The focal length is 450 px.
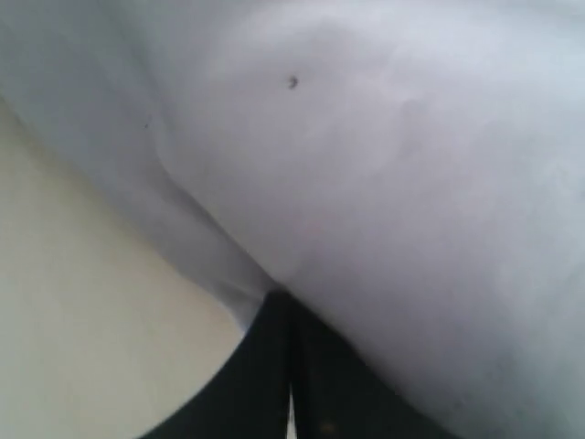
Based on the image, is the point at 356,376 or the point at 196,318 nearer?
the point at 356,376

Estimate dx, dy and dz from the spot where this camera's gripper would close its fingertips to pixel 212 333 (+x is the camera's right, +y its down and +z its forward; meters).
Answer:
(-0.024, 0.004, 0.010)

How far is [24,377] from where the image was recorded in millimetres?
139

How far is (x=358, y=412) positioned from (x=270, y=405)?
13mm

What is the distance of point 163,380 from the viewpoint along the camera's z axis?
128mm

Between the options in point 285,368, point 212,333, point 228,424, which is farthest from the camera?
point 212,333

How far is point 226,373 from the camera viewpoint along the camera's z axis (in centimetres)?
7.9

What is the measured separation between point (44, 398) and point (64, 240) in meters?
0.048

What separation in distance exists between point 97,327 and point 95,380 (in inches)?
0.60

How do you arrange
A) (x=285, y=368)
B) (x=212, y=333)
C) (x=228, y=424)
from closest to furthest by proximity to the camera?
(x=228, y=424)
(x=285, y=368)
(x=212, y=333)

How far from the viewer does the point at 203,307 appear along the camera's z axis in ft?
0.431

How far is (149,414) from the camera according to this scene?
0.129 m

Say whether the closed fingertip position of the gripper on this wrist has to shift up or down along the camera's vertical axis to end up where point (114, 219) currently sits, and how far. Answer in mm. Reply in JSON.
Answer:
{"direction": "up", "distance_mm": 28}

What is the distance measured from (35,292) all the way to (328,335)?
0.099 metres

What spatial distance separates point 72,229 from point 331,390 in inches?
3.98

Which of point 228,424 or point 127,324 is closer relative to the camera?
point 228,424

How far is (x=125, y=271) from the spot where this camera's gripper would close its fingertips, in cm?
5.5

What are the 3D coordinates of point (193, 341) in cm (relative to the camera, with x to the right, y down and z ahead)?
(-2.8, 4.0, 13.0)

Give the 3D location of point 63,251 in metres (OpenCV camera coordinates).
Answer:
(-0.070, 0.015, 0.139)

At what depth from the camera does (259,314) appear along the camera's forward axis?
10.3 cm

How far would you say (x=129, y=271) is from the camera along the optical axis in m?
0.136

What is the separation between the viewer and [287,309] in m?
0.105

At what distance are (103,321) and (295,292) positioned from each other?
62 mm

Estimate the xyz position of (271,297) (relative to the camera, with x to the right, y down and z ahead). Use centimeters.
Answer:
(-0.5, 2.4, 11.3)

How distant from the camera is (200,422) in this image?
64 millimetres

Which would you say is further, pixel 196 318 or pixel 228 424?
pixel 196 318

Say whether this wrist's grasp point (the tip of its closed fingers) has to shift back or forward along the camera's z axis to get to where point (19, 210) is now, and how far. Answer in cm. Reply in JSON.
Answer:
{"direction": "forward", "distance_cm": 2.2}
